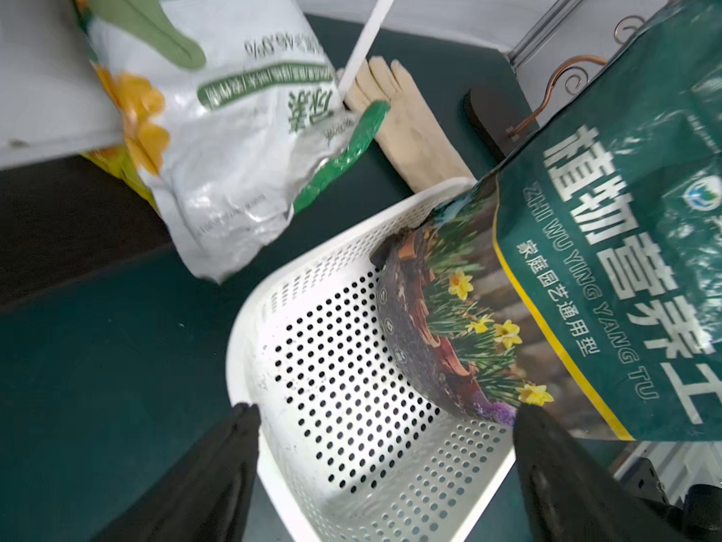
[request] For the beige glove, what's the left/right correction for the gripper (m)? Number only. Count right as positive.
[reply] 0.047
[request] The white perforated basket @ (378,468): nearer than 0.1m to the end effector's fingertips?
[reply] no
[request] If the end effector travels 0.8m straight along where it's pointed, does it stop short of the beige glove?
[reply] no
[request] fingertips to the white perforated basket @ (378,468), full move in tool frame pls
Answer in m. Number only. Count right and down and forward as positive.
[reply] (-0.009, 0.243, 0.129)
